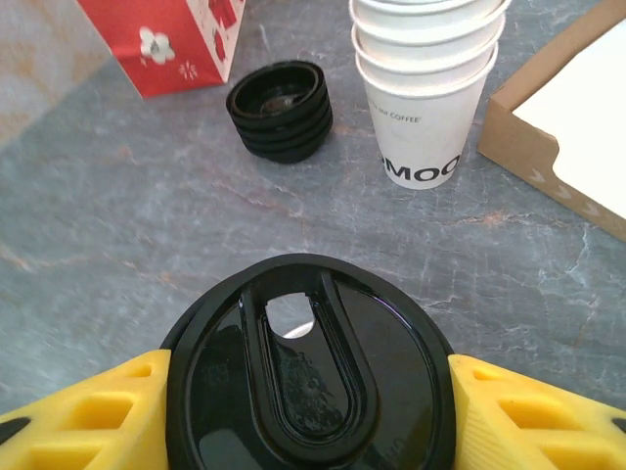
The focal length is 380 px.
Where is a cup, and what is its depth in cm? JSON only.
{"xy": [423, 124], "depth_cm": 24.5}
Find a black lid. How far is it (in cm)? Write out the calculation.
Pixel: (353, 394)
Edges: (171, 362), (446, 362)
Span in pixels = 446 − 171 = 275 px
Actual span ≈ 6.3 cm
Distance from the camera = focal length × actual span / span in pixels = 380 × 6.3 / 275 = 8.7 cm
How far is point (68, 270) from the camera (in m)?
0.346
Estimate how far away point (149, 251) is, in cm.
34.0
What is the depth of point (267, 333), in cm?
9.9
